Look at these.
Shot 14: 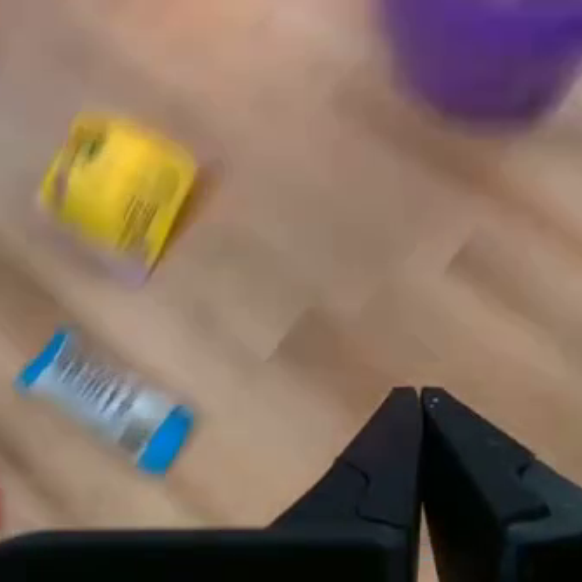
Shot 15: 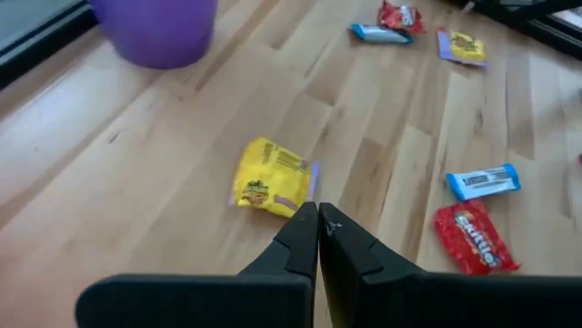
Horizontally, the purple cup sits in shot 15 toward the left.
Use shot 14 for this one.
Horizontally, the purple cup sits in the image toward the right.
